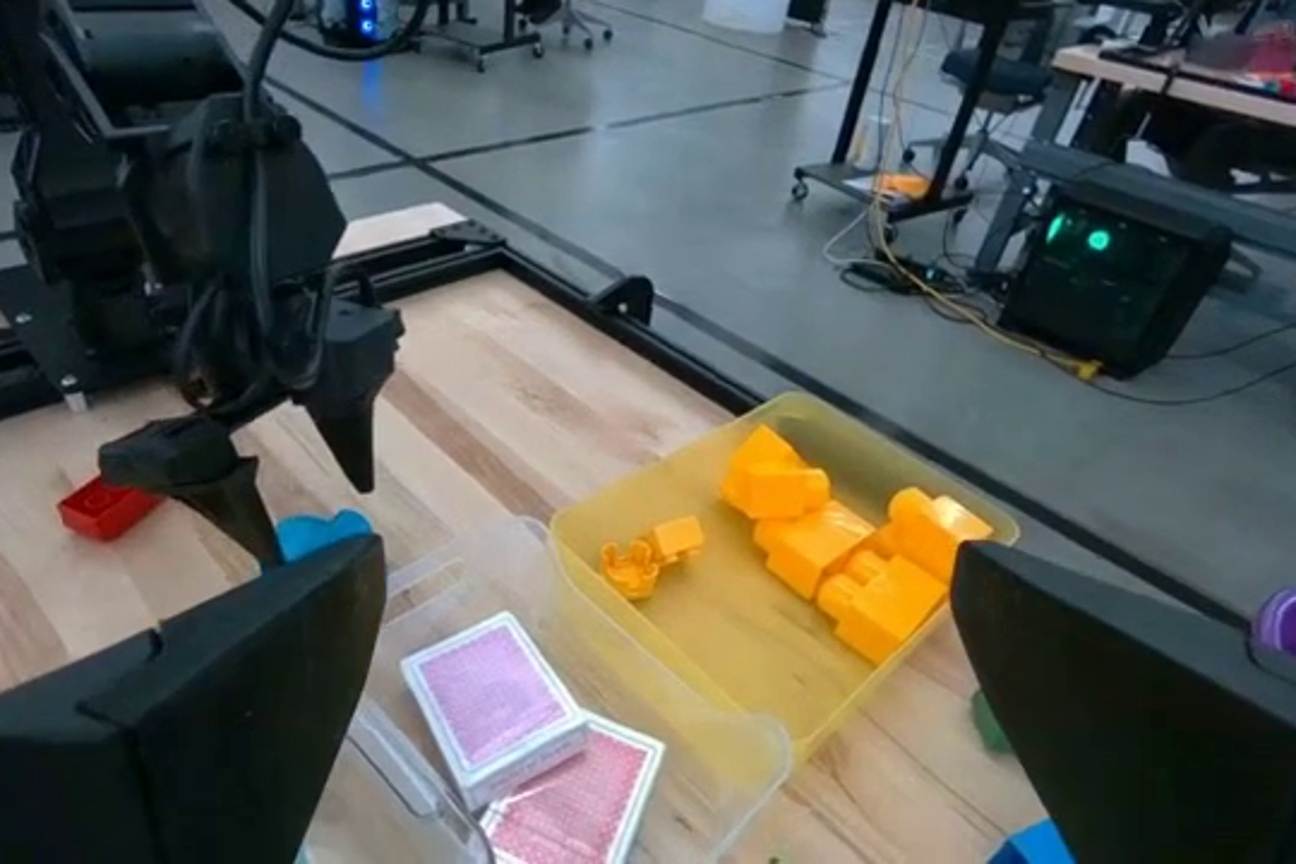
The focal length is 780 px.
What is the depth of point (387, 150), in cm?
351.4
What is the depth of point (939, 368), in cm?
254.2
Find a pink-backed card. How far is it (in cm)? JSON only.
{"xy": [565, 824], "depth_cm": 36.0}
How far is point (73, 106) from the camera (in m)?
0.356
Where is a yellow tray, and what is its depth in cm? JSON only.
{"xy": [740, 637], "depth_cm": 48.7}
